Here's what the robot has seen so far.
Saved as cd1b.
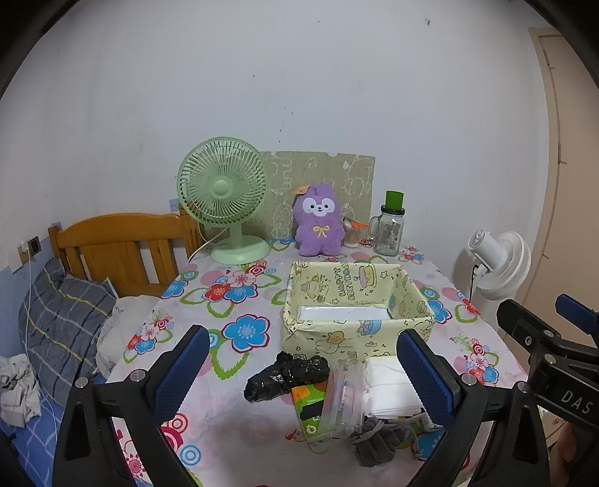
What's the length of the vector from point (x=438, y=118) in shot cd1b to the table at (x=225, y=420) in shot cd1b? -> 0.99 metres
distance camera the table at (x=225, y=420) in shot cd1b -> 0.23 metres
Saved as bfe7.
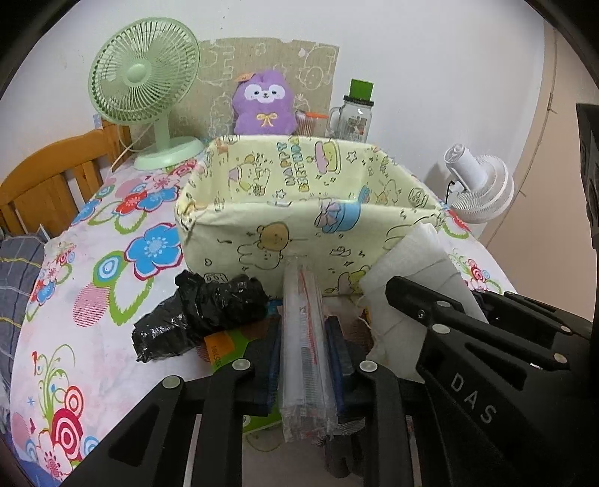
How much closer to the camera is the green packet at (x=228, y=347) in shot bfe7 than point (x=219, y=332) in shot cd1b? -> 0.23 metres
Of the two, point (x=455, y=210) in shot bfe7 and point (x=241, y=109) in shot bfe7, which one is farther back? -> point (x=455, y=210) in shot bfe7
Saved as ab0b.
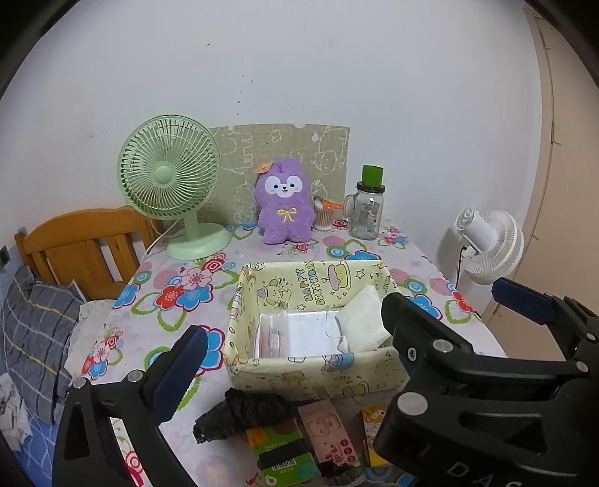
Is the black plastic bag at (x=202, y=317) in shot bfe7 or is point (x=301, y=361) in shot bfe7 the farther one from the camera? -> the black plastic bag at (x=202, y=317) in shot bfe7
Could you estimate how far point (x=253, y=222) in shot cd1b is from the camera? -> 0.75 metres
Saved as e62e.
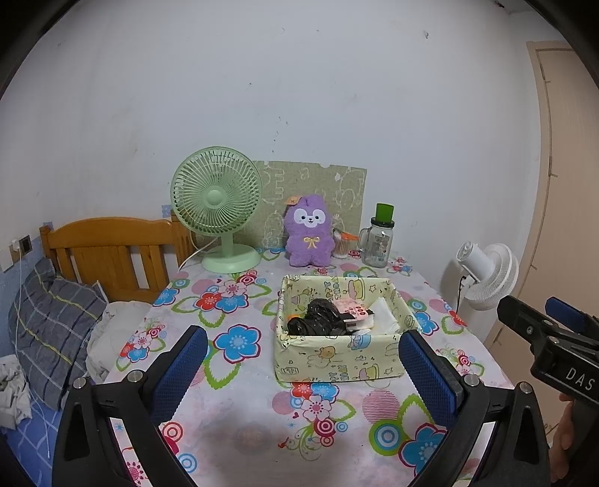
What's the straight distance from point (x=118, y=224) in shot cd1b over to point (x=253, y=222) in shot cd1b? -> 0.55 metres
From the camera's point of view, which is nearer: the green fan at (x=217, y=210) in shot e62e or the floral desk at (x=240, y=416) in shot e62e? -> the floral desk
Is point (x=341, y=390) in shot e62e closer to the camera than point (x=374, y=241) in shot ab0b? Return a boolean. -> true
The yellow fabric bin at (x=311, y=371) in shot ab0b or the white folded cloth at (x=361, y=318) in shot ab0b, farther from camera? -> the white folded cloth
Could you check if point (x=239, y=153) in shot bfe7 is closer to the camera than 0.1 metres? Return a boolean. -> false
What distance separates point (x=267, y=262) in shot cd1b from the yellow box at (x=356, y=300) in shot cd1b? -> 0.29 metres
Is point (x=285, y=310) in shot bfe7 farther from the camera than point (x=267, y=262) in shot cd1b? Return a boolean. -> false
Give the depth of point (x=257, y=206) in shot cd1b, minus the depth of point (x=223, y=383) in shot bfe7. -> 0.47 metres
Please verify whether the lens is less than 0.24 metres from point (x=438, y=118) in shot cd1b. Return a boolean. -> false
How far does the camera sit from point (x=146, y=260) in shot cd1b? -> 0.77 metres
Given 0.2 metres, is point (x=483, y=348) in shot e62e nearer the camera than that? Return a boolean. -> false
